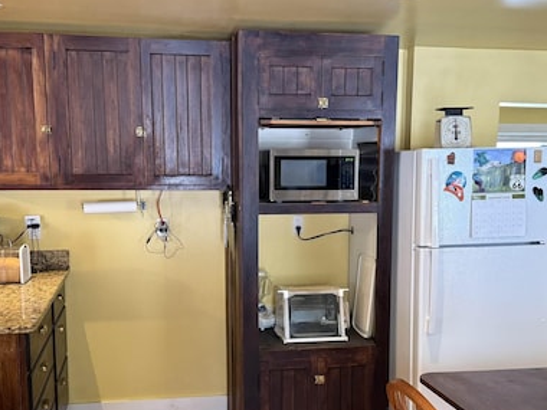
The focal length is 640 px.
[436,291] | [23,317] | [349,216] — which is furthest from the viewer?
[349,216]

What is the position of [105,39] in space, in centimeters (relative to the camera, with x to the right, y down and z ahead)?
(-83, -82, 323)

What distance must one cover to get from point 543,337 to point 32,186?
273cm

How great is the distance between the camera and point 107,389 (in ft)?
12.2

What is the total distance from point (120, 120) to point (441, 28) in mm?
1670

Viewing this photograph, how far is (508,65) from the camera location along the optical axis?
3.77m

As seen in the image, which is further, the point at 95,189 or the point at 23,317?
the point at 95,189

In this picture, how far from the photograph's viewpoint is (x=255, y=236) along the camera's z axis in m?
3.21

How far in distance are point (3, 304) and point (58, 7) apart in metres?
1.31

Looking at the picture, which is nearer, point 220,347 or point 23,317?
point 23,317

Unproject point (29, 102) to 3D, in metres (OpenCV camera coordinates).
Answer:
(-1.20, -0.50, 3.18)

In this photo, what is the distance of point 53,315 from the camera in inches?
123

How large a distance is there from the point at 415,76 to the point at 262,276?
1.44 meters

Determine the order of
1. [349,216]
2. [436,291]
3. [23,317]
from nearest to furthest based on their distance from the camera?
1. [23,317]
2. [436,291]
3. [349,216]

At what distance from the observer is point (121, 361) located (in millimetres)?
3714

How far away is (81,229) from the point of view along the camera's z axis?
11.8ft

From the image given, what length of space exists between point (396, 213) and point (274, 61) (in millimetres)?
1003

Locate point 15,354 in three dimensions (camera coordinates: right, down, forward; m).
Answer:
(-0.98, 0.57, 2.38)

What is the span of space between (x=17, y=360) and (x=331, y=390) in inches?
64.7

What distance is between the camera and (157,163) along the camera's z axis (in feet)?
10.9

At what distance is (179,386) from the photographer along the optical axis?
12.4 ft

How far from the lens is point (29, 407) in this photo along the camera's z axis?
2450 mm
